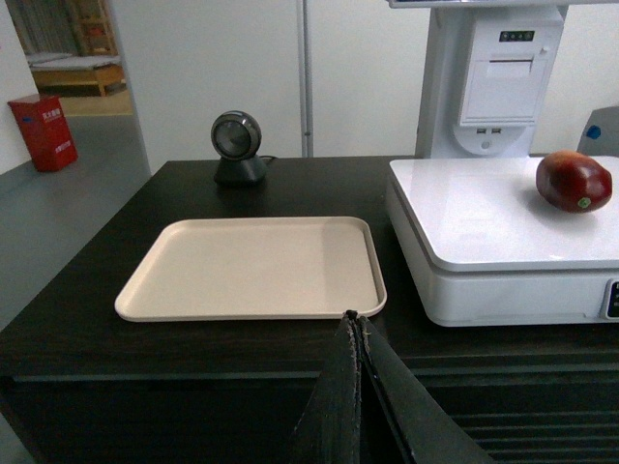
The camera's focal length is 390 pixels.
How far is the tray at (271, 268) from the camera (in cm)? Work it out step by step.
Physical size ≈ 30.5 cm
Edge pixels: (135, 270), (379, 267)
Apparent size = √((379 − 135)² + (270 − 267)²) = 244 px
Depth = focal length × physical size / apparent size = 390 × 30.5 / 244 = 48.8 cm
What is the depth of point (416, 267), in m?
0.42
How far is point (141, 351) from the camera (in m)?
0.39
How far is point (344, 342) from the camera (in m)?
0.09
